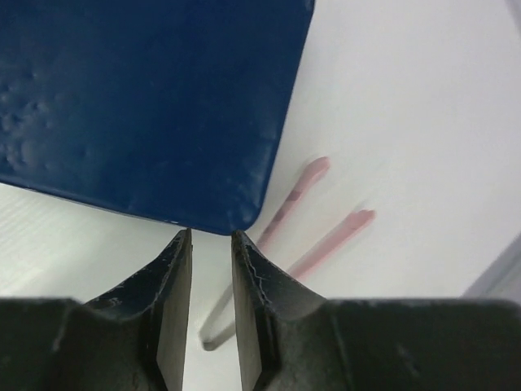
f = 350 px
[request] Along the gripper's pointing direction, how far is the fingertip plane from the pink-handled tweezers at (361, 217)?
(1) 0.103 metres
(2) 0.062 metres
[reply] 1
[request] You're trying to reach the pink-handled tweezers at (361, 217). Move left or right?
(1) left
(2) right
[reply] 2
